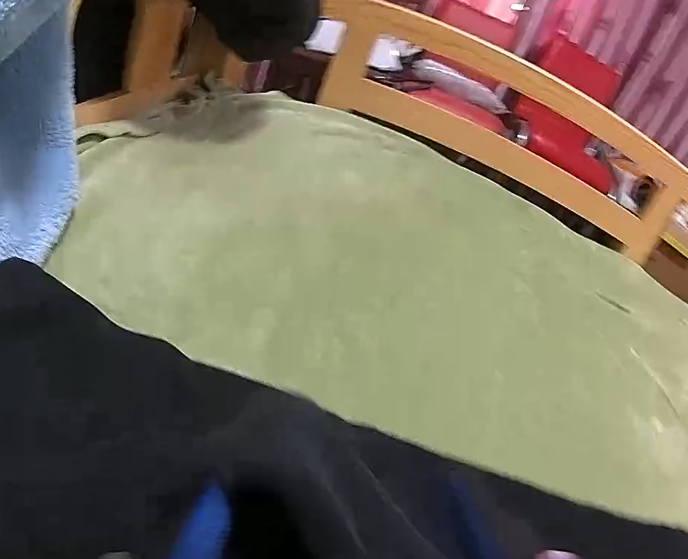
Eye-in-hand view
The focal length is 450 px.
In the actual world, the black pants at (65,407) is how far from the green bedspread at (418,290)?
A. 13 inches B. 5 inches C. 3 inches D. 9 inches
A. 13 inches
distance from camera to the black pants at (65,407)?
A. 18 inches B. 8 inches C. 12 inches
B. 8 inches
how far away is pixel (59,387) from the camera in this shot
A. 4 inches B. 9 inches
B. 9 inches
What's the front-to-back distance from the green bedspread at (418,290) to pixel (555,31), relative to the camera?
A. 48 inches B. 26 inches
A. 48 inches
Where along the depth axis is pixel (683,431), counting from the camera?
A. 31 inches B. 5 inches C. 10 inches D. 17 inches
D. 17 inches
How far back from the lens is pixel (365,414)?
A. 12 inches B. 25 inches
A. 12 inches
how far away is pixel (599,70) from the camera in this shot
A. 154 inches B. 99 inches C. 239 inches D. 64 inches
D. 64 inches
What's the depth of pixel (283,242) in this frame?
A. 4 inches B. 2 inches C. 9 inches D. 18 inches
D. 18 inches
